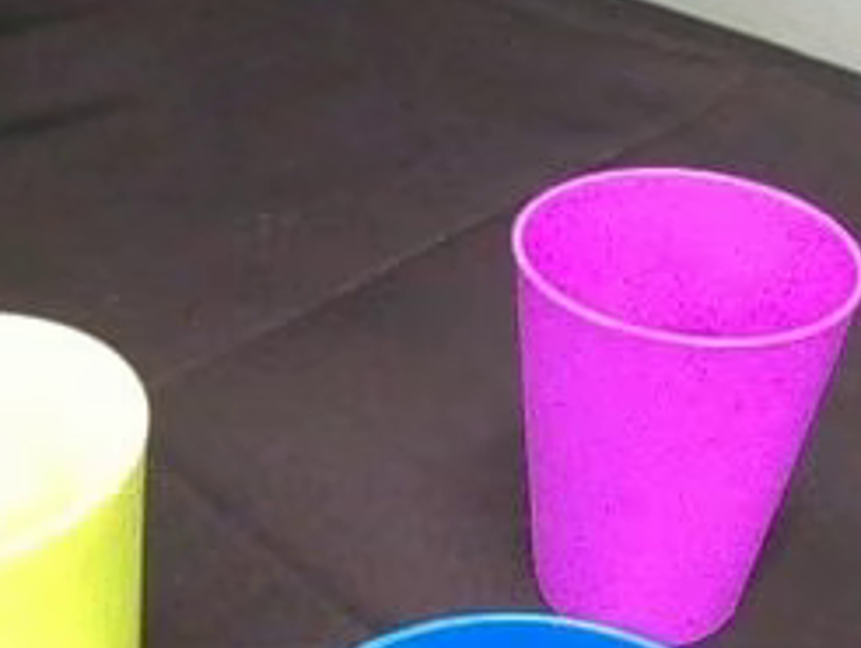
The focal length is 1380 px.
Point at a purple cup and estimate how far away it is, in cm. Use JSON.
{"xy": [684, 295], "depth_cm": 29.1}
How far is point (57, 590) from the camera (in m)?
0.189
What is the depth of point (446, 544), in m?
0.307
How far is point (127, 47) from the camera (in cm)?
53.4
